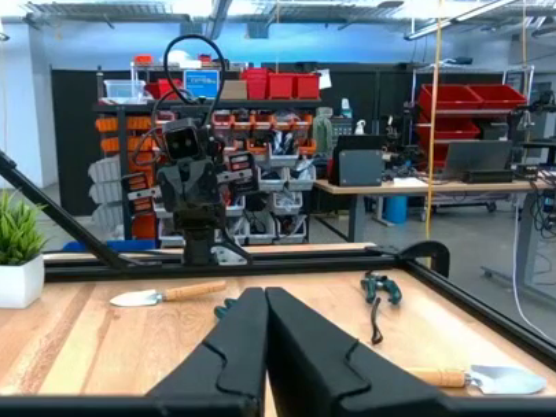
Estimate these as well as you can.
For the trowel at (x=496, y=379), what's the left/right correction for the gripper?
Right by 0.264 metres.
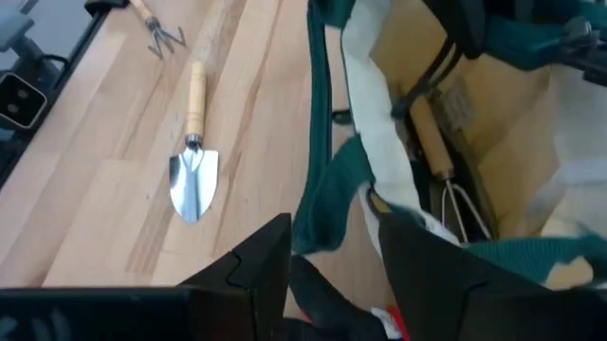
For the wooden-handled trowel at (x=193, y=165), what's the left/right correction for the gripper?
Left by 0.116 metres.
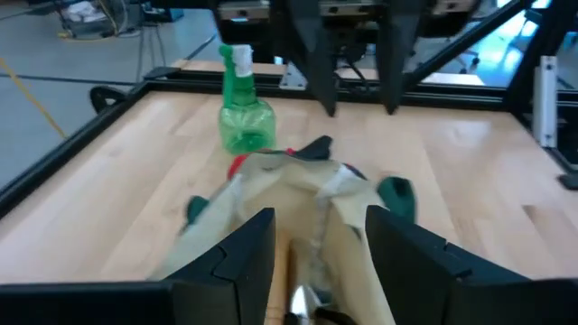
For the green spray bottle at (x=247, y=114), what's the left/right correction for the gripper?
Left by 0.075 metres.
